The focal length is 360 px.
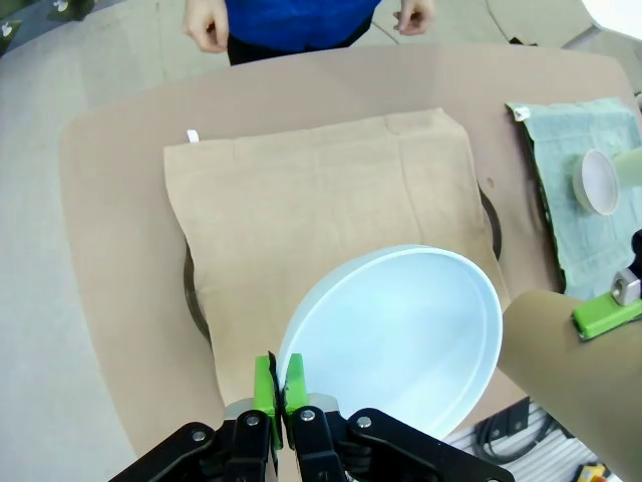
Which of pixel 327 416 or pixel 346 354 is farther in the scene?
pixel 346 354

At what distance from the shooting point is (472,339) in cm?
15.9

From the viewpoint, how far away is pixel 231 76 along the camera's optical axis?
1.494 feet

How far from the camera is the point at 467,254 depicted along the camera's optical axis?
1.581ft

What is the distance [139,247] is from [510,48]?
68.6 centimetres

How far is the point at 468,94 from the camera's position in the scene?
50.1 cm

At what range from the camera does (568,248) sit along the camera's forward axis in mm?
505

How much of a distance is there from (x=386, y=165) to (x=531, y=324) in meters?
0.329

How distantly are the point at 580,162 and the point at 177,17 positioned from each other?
1588 millimetres

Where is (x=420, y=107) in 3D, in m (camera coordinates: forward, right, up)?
(0.489, 0.158, 0.205)

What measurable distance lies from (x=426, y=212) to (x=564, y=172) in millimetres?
291

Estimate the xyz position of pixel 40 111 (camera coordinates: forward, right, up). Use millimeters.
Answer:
(1201, -1194, 601)

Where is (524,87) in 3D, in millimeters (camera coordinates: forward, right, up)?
(519, 370, 281)

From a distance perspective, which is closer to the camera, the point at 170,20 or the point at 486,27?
the point at 170,20

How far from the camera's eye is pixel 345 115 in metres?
0.473

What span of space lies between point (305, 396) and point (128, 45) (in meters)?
1.682

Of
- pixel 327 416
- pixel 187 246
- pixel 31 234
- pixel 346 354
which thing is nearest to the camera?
pixel 327 416

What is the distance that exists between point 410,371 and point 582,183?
0.518 metres

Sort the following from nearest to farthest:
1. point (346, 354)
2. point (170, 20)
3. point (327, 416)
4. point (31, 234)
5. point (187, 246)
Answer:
point (327, 416) → point (346, 354) → point (187, 246) → point (31, 234) → point (170, 20)

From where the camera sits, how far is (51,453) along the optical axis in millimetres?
1128

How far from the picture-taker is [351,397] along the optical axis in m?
0.164

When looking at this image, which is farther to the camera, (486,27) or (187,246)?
(486,27)

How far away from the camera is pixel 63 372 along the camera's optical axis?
1.150 meters
